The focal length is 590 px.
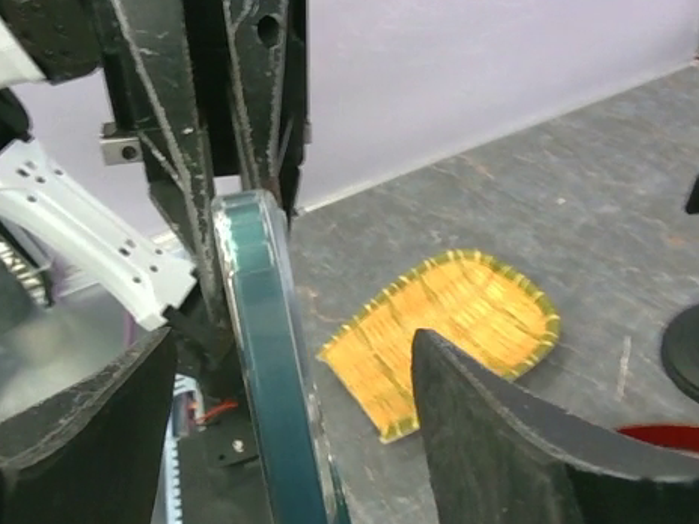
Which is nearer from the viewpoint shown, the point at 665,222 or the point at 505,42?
the point at 665,222

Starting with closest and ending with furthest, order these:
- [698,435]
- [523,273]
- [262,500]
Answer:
[698,435] < [262,500] < [523,273]

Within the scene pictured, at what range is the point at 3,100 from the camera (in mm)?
445

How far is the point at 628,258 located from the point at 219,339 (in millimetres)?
425

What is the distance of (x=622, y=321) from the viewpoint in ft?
1.91

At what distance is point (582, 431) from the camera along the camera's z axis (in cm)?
8.8

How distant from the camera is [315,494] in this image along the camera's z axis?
0.309ft

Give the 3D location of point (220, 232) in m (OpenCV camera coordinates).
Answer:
(-0.021, -0.005, 0.094)

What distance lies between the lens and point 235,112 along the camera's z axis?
17.8 centimetres

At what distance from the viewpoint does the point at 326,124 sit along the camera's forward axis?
32.36 inches

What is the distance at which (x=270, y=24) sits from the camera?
0.562 feet

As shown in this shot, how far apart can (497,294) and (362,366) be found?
0.16 m

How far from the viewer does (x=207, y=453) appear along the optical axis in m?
0.57

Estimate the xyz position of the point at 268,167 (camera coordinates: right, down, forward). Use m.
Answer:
(-0.024, -0.027, 0.171)

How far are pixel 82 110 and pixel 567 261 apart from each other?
1.967 ft

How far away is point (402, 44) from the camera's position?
0.77 m

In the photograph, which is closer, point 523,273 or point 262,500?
point 262,500

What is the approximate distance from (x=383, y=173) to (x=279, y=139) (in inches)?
27.58

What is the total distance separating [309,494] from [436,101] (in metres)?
0.80

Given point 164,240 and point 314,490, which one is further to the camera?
point 164,240

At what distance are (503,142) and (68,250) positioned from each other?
573 mm

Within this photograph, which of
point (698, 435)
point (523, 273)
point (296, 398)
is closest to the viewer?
point (296, 398)

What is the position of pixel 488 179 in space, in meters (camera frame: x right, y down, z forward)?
(0.176, -0.104, 0.765)
